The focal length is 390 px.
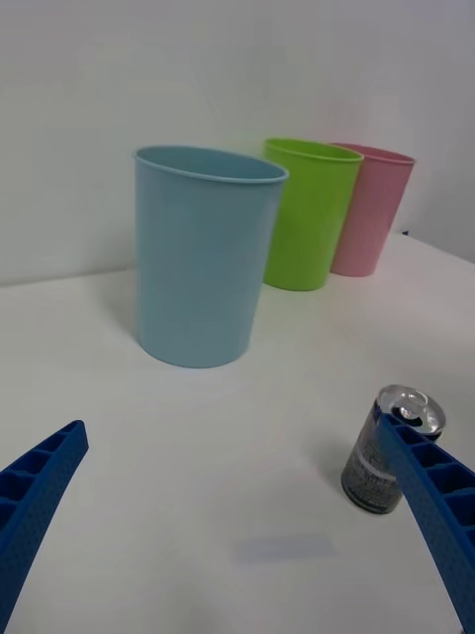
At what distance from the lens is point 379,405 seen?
11.89 inches

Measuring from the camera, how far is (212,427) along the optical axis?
0.392 meters

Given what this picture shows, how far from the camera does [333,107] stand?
0.731 metres

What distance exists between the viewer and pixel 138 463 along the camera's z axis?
34.6 cm

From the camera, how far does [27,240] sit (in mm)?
556

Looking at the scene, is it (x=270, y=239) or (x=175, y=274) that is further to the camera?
(x=270, y=239)

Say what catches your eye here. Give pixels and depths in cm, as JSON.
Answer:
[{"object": "can", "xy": [370, 464], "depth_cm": 31.1}]

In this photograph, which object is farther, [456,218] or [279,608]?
[456,218]

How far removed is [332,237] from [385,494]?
1.432 ft

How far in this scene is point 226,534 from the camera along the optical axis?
30.0 cm

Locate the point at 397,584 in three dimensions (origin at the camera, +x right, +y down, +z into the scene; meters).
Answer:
(0.119, 0.196, 0.284)

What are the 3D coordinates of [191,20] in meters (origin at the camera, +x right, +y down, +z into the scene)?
(-0.061, -0.409, 0.527)

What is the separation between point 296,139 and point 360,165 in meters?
0.168

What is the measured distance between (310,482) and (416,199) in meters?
0.933

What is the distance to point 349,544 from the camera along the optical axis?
0.305 m

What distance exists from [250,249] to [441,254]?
0.751 meters

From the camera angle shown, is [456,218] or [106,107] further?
[456,218]

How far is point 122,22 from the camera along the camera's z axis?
48.6cm
